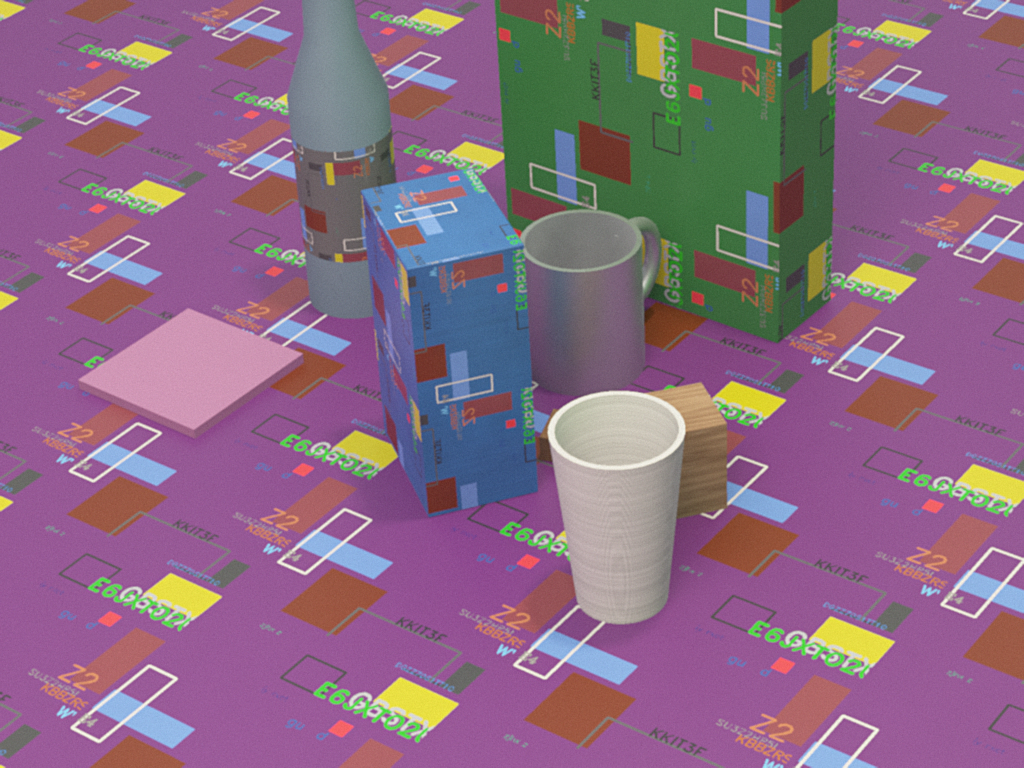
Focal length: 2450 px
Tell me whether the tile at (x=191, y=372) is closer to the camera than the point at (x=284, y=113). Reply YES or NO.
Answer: YES
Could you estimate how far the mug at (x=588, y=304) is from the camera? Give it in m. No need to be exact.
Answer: 1.4
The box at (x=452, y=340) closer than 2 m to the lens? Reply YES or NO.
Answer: YES
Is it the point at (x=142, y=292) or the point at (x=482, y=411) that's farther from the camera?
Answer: point at (x=142, y=292)
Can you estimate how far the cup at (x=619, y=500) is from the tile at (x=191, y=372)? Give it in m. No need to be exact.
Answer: 0.4
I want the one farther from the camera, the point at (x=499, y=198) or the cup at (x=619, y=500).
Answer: point at (x=499, y=198)
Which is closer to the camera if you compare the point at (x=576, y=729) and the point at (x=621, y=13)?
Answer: point at (x=576, y=729)
